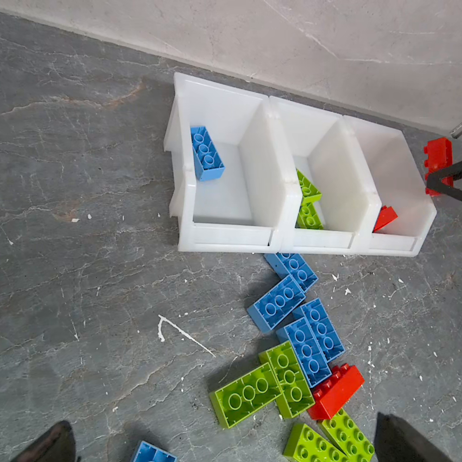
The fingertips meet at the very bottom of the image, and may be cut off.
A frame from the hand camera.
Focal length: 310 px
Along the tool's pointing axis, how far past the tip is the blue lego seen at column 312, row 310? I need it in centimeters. 23.6
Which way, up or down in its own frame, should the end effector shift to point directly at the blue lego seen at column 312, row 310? down
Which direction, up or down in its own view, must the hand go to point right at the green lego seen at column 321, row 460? down
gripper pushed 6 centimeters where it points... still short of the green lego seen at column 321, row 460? yes
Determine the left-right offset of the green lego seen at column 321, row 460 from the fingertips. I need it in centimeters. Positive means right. 9.1
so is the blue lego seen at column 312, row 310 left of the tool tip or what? no
